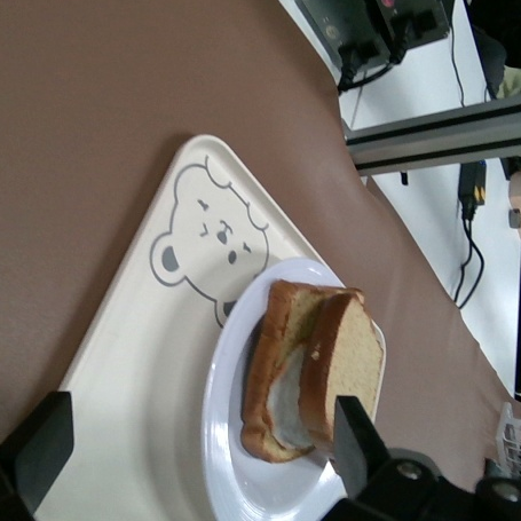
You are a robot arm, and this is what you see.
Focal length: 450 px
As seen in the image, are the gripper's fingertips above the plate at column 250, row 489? yes
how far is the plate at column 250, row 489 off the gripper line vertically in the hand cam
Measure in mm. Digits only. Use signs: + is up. -128
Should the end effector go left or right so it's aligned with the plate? right
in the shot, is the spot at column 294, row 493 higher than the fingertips no
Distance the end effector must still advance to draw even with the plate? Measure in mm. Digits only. 152
